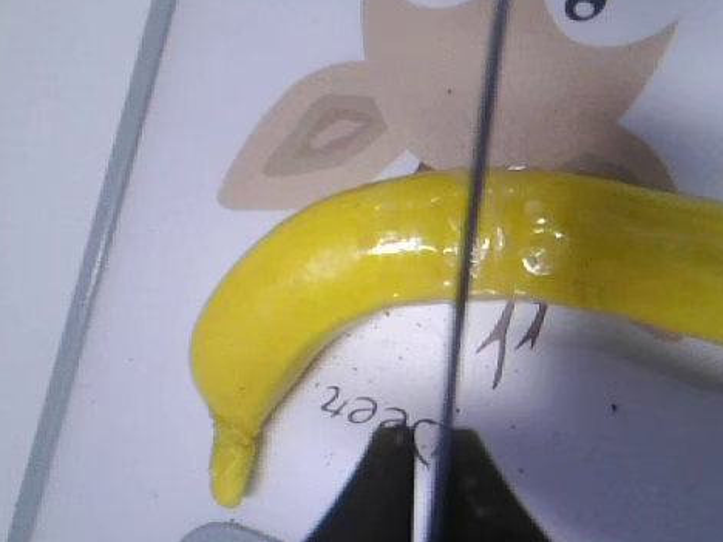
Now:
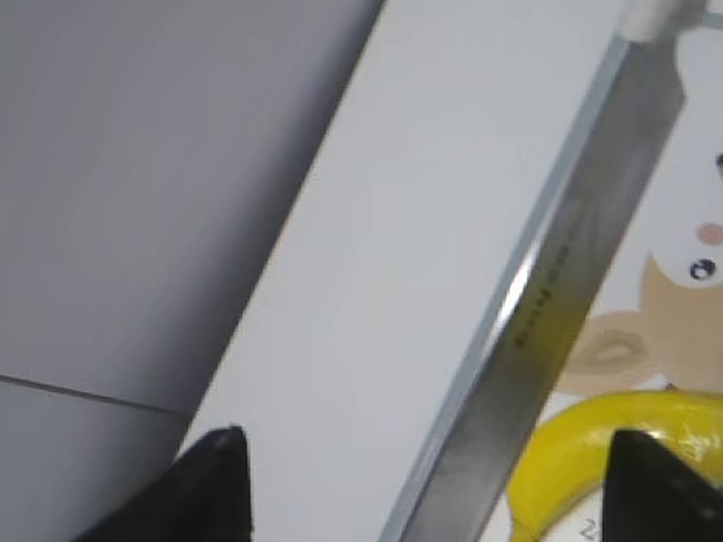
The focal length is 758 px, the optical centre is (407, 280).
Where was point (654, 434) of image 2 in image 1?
[405, 245]
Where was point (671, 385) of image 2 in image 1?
[423, 165]
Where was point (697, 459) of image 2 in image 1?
[473, 273]
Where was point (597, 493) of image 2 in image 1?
[338, 347]
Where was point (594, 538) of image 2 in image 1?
[341, 411]
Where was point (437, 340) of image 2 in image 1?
[65, 155]
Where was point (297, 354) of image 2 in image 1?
out of view
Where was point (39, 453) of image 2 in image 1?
out of view
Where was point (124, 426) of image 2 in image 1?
out of view
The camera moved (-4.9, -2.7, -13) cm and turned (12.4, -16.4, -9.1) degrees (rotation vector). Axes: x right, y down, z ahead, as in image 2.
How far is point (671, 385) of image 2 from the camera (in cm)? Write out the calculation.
Match in image 1: (423, 165)
Lens distortion: small
Without the rotation = (423, 165) rotated by (-12.4, 16.4, 9.1) degrees = (652, 351)
Disparity in y = 351 − 385 = -34 px
Pixels from centre = 351 − 280 = 71 px
Depth = (focal length × move down − pixels from centre × move ahead) ÷ disparity = (758 × (-2.7) − 71 × (-13)) ÷ (-34) = (-2046.6 − (-923)) ÷ (-34) = -1123.6 ÷ (-34) = 33.0 cm
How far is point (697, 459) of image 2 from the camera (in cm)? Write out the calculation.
Match in image 1: (473, 273)
Lens distortion: small
Without the rotation = (473, 273) rotated by (-12.4, 16.4, 9.1) degrees = (695, 475)
Disparity in y = 475 − 459 = 16 px
Pixels from centre = 475 − 280 = 195 px
Depth = (focal length × move down − pixels from centre × move ahead) ÷ disparity = (758 × (-2.7) − 195 × (-13)) ÷ 16 = (-2046.6 − (-2535)) ÷ 16 = 488.4 ÷ 16 = 30.5 cm
